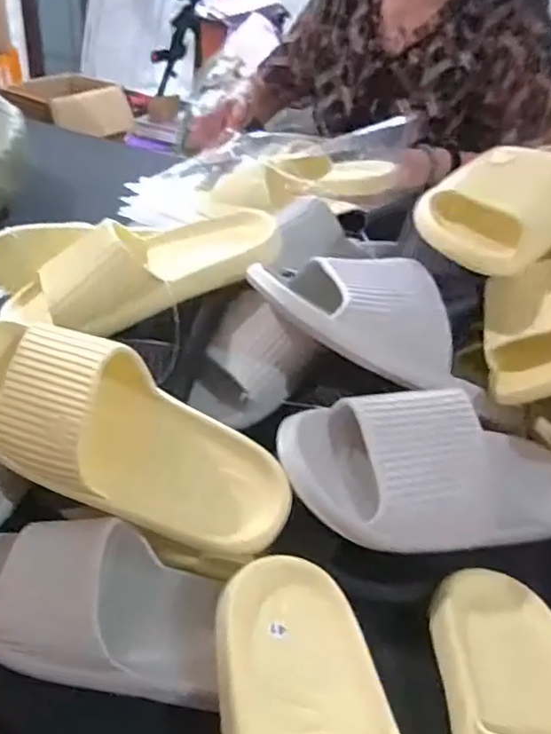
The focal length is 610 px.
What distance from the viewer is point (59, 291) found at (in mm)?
499

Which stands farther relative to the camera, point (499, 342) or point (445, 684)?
point (499, 342)

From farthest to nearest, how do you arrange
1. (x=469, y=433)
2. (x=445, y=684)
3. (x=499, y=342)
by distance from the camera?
1. (x=499, y=342)
2. (x=469, y=433)
3. (x=445, y=684)

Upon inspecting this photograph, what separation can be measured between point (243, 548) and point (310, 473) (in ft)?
0.23

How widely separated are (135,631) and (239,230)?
35.6 centimetres

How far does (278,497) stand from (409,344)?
0.603 ft

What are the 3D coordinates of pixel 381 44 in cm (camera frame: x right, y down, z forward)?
(16.7, -56.3, 130.0)

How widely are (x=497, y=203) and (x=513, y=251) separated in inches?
1.98

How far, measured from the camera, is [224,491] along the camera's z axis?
1.350 ft

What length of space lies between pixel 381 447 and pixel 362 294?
14.8 centimetres

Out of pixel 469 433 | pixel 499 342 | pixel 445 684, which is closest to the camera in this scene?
pixel 445 684

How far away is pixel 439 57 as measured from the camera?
1252 mm

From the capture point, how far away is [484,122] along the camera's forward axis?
1262 mm

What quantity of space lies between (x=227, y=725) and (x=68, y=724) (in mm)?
431

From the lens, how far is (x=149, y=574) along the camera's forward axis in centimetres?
38.7

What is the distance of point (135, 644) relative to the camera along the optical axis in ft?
1.21

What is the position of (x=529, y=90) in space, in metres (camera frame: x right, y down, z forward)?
(0.406, -0.444, 1.251)

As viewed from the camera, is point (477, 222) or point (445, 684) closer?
point (445, 684)

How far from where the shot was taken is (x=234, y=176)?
99.4cm

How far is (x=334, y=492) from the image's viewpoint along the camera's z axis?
435mm

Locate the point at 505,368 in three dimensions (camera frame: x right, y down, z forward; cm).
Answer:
(18.3, 1.1, 56.5)

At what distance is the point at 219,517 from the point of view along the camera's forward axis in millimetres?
407

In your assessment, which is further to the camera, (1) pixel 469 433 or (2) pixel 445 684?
(1) pixel 469 433
